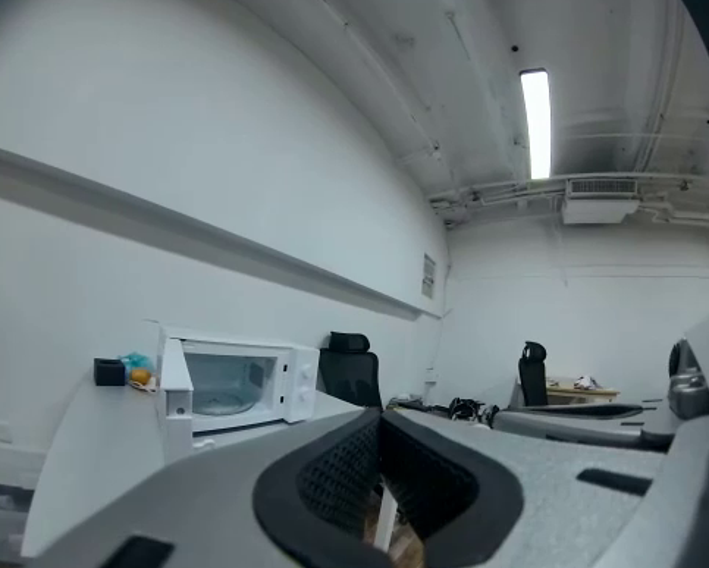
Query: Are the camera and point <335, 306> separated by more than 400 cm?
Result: no
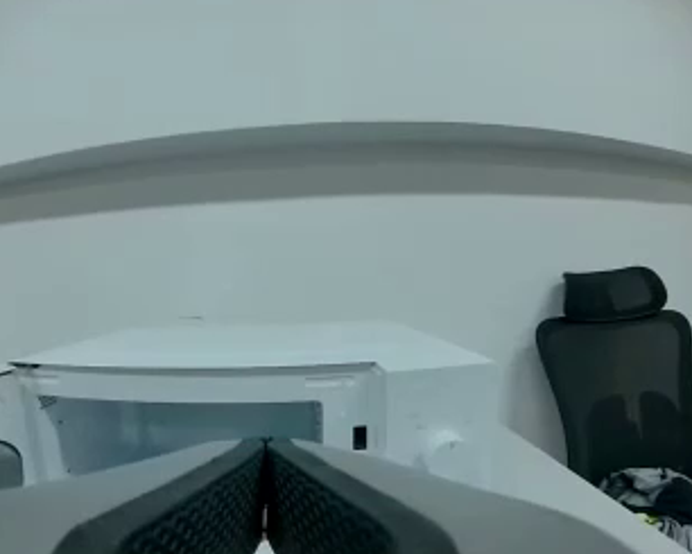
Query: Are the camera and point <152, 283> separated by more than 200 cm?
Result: no
